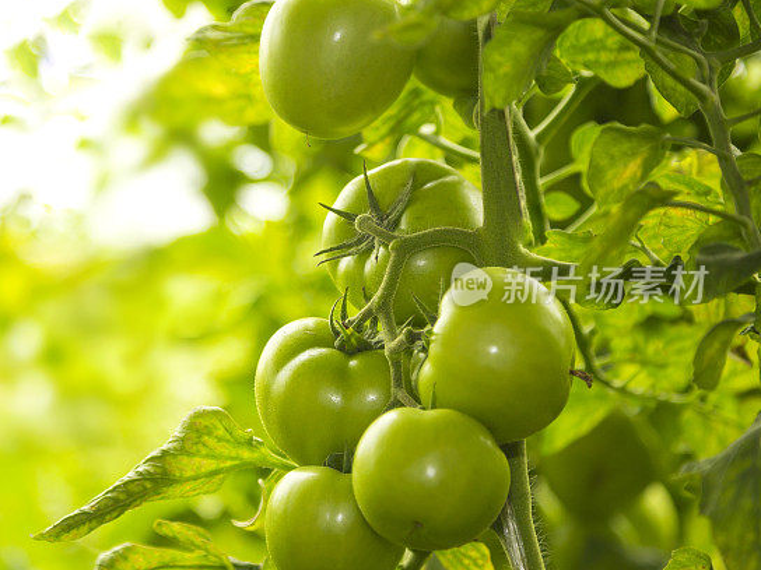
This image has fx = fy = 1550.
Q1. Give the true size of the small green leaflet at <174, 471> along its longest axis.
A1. Around 0.108 m.

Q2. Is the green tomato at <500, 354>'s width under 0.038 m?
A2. Nope.

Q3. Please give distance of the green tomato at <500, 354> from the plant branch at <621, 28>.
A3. Around 0.133 m.

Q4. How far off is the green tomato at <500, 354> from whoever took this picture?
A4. Around 0.593 m.

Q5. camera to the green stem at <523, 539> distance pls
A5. Around 0.644 m.

